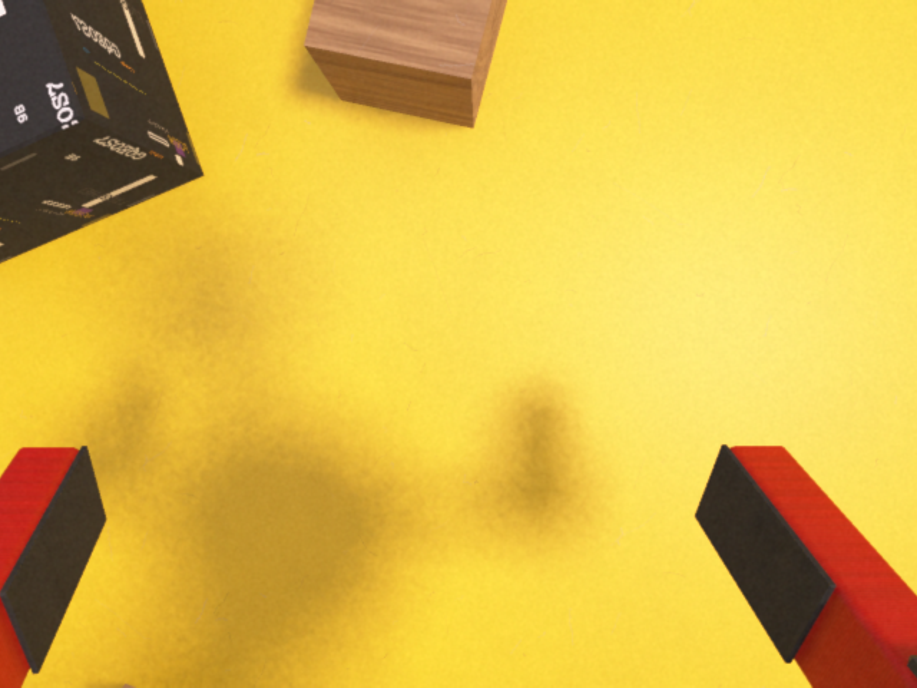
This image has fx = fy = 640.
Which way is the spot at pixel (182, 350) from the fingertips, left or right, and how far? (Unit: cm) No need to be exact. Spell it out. seven centimetres to the left
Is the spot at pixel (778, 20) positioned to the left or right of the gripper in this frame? right
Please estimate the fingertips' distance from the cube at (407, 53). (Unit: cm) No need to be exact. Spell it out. ten centimetres
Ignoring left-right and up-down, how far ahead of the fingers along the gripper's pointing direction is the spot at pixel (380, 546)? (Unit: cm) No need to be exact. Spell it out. six centimetres
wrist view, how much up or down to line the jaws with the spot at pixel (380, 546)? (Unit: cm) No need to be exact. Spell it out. eight centimetres down
